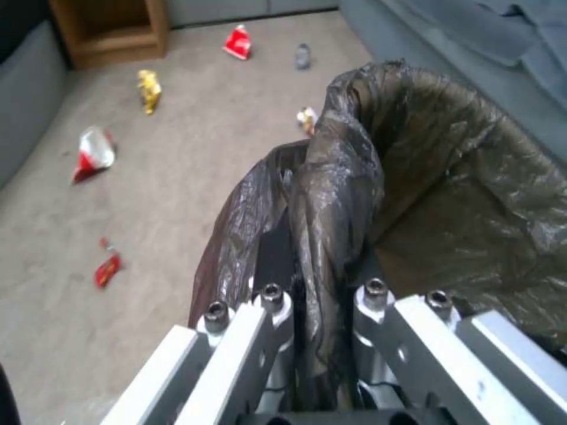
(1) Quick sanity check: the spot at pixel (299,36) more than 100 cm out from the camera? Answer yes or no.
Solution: Yes.
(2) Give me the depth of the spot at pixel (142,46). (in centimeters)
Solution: Approximately 133.5 cm.
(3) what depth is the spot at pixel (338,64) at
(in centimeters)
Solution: Approximately 122.9 cm.
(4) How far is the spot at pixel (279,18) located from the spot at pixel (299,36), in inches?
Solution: Approximately 10.8 in.
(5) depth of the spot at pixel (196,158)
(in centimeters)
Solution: Approximately 83.7 cm.
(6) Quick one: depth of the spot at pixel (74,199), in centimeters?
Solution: Approximately 73.9 cm.
